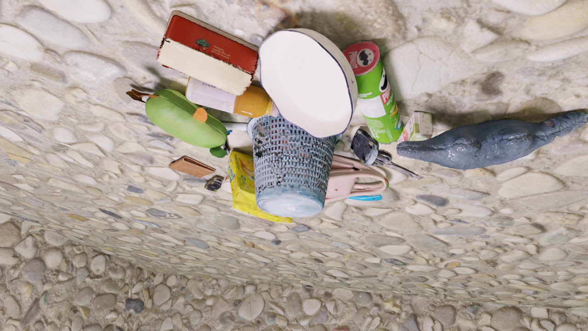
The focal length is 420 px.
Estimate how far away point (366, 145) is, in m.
0.908
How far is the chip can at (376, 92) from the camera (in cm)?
78.8
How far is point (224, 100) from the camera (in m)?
0.827
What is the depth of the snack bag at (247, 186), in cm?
110.0
